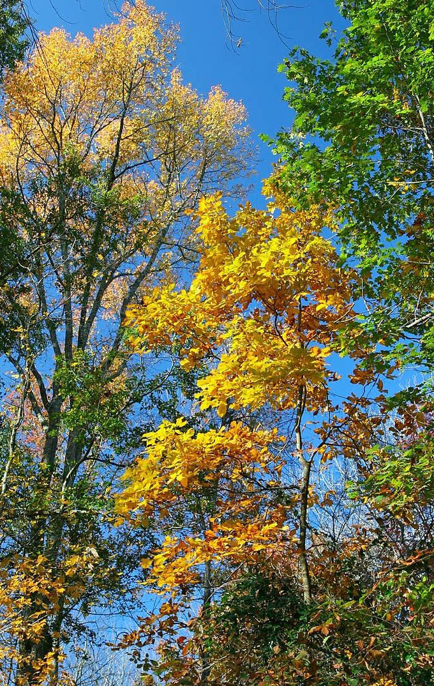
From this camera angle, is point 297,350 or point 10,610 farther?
point 10,610

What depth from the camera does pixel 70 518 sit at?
21.6ft

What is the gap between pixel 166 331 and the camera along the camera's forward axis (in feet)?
15.0

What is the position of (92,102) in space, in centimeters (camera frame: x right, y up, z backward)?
(-236, 456, -1121)

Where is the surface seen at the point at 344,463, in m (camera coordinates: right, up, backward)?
(2.02, -1.90, -9.13)

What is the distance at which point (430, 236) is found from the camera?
5.19 metres

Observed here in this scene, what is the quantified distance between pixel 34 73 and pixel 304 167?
27.7 ft

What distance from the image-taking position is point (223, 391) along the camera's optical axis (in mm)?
3772

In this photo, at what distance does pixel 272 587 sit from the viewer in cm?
396

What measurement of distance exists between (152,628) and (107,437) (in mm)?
3681

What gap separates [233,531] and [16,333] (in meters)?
5.38

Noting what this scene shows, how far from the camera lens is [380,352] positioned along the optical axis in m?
4.14

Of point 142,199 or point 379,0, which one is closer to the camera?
point 379,0

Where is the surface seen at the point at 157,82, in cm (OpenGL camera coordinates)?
(-116, 510, -1150)

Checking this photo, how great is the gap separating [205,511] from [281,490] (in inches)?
119

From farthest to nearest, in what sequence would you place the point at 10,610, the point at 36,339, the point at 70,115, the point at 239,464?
the point at 70,115, the point at 36,339, the point at 10,610, the point at 239,464

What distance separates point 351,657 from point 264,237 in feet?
10.0

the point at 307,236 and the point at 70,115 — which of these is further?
the point at 70,115

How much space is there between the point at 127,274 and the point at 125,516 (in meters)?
7.51

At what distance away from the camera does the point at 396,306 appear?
4201 mm

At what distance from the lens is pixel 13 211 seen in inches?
334

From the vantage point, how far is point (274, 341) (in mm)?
3891

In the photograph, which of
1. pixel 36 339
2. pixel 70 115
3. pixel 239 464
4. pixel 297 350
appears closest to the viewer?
pixel 297 350
